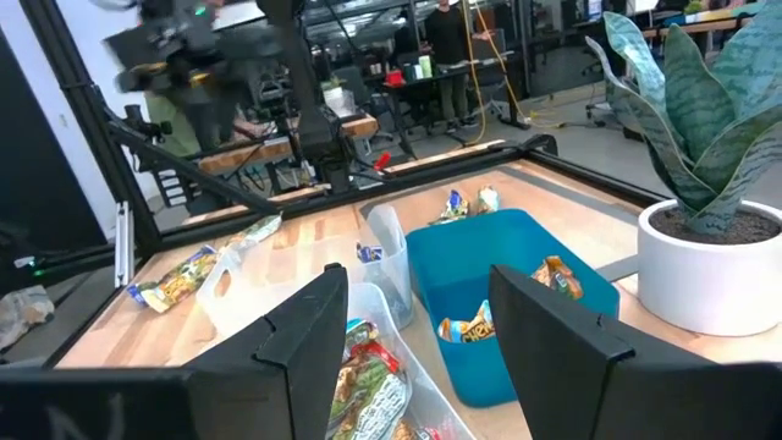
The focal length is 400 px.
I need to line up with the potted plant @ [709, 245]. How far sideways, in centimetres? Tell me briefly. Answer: 21.1 centimetres to the right or so.
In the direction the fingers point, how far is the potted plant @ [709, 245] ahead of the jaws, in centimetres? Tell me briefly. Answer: The potted plant @ [709, 245] is 15.4 centimetres ahead.
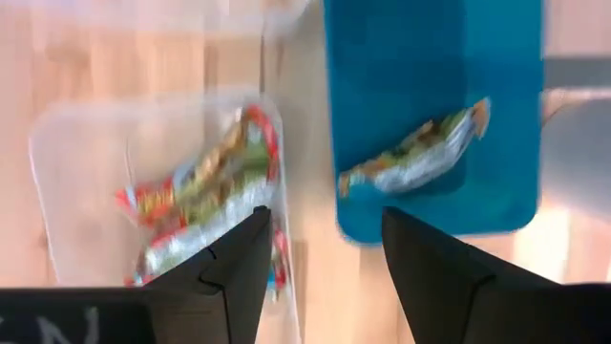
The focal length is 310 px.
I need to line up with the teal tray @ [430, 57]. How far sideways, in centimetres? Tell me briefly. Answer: 8.7 centimetres to the right or so.
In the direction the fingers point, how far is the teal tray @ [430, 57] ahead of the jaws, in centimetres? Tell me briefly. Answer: The teal tray @ [430, 57] is 16.1 centimetres ahead.
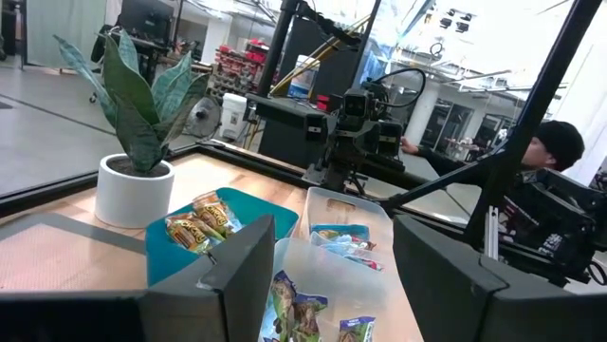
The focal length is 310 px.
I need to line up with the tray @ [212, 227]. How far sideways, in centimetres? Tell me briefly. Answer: 13.0 centimetres to the left or so.
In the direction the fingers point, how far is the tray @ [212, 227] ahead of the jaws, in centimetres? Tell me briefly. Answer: The tray @ [212, 227] is 24.7 centimetres ahead.
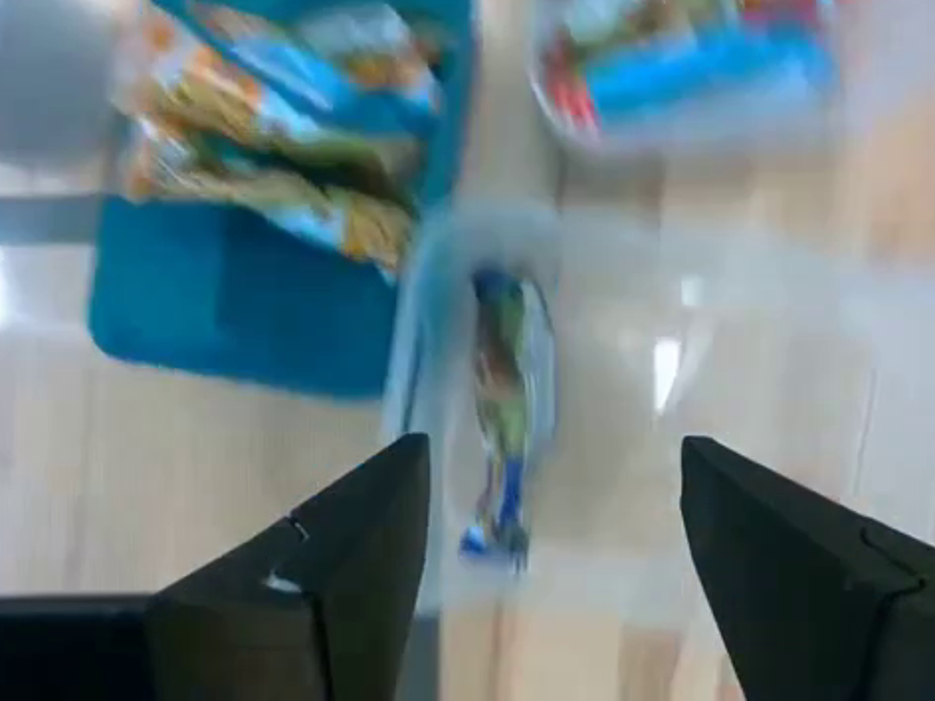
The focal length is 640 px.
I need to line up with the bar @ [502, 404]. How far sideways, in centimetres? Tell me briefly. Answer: 0.8 centimetres to the left or so.
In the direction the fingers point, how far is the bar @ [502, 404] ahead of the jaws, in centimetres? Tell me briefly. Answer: The bar @ [502, 404] is 14.5 centimetres ahead.
